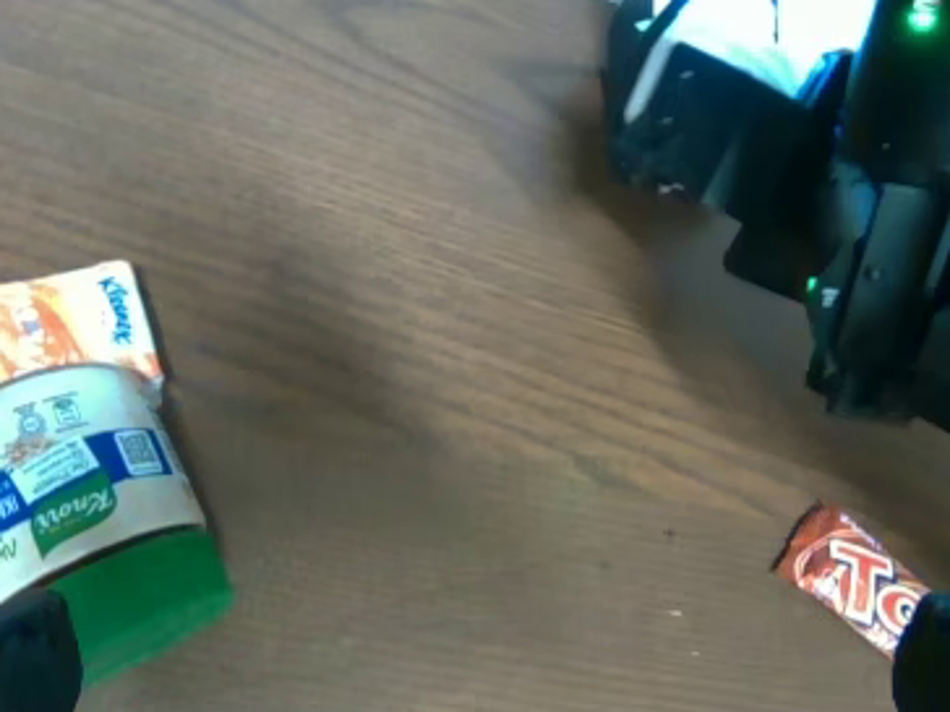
1. Could you work out the 3D offset from the gripper's fingertips to the red snack pack? Three numbers please, in inches, along the camera axes: x right, y up, z forward.
(6.6, -2.8, 11.8)
2. Using camera axes x right, y up, z forward, what displacement in inches would take the gripper's fingertips to the green lid?
(-3.7, -1.5, 5.6)
